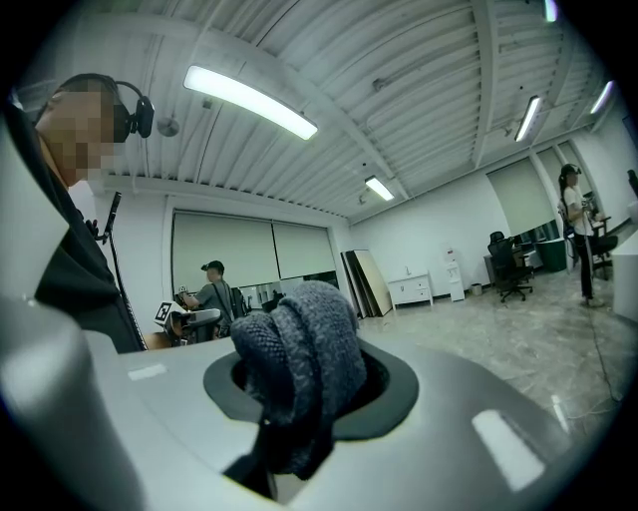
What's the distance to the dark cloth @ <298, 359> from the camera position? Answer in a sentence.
From the viewpoint of this photo, the dark cloth @ <298, 359> is 65 millimetres away.
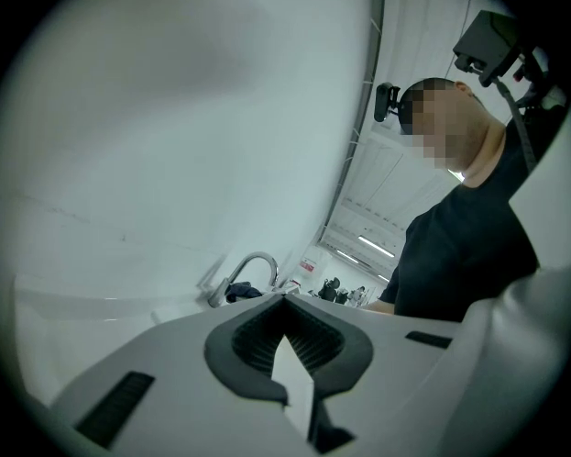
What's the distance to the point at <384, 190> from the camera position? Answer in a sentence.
From the viewpoint of this photo, the point at <384, 190> is 2219 millimetres away.
